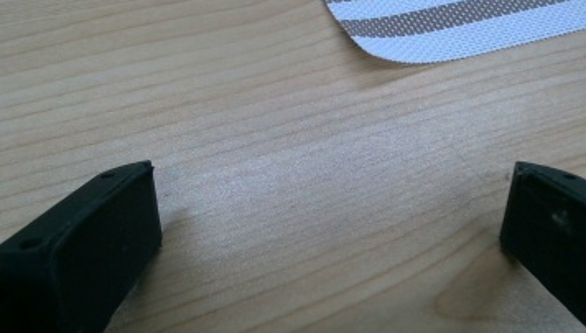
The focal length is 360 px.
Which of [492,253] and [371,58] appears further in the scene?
[371,58]

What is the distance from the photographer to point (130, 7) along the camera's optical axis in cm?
13.4

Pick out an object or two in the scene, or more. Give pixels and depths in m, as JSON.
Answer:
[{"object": "placemat", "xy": [473, 7], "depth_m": 0.133}]

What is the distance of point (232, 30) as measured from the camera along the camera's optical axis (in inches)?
5.09

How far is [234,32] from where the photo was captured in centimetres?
12.9

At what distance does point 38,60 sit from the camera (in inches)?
4.85

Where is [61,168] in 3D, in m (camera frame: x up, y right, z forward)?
(-0.001, -0.069, 0.107)

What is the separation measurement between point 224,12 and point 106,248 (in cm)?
9.8

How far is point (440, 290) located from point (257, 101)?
0.252ft

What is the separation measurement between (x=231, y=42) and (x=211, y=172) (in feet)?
0.166

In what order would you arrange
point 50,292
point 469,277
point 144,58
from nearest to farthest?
point 50,292
point 469,277
point 144,58

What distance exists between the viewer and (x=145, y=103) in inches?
4.58

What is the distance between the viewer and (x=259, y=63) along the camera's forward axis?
123mm

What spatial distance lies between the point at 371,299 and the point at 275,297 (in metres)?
0.024

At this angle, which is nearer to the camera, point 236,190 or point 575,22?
point 236,190

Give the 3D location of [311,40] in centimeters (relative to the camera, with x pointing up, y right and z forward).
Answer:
(4.5, 0.7, 12.7)

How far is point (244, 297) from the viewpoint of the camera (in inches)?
3.63

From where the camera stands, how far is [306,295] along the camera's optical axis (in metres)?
0.092
